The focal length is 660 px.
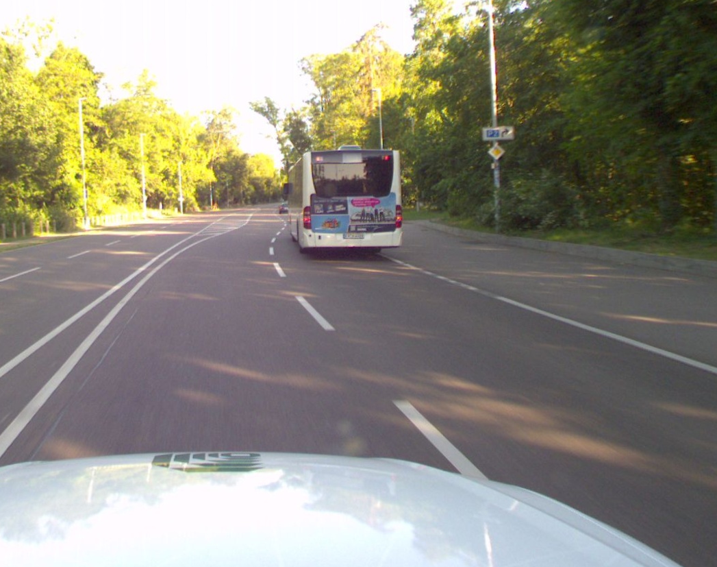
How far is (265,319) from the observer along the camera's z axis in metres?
8.89

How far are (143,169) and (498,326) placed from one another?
72.6m

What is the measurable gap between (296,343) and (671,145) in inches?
553

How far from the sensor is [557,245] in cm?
2038

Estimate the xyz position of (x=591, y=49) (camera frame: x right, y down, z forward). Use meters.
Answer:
(5.51, -5.78, 17.75)

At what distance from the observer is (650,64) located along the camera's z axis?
17831 mm

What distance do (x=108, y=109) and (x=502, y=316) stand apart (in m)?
73.0

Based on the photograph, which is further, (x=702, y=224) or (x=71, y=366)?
(x=702, y=224)

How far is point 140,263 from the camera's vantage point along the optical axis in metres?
17.0

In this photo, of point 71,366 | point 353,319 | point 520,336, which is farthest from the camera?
point 353,319

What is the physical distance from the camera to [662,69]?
16366mm

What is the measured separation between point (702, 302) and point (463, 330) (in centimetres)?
451

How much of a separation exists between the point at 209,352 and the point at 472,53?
84.4 feet

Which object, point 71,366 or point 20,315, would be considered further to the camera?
point 20,315

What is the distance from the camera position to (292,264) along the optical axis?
17.0 m

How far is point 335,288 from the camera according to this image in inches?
482

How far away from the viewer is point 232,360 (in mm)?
6464

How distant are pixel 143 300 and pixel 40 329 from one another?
259 cm

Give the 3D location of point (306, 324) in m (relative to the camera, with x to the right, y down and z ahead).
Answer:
(-0.74, 0.51, 8.75)

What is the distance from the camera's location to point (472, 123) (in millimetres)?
31632

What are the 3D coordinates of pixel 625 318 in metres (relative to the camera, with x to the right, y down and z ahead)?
(3.25, 0.37, 9.76)

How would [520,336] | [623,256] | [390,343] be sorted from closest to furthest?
[390,343]
[520,336]
[623,256]

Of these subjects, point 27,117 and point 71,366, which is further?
point 27,117
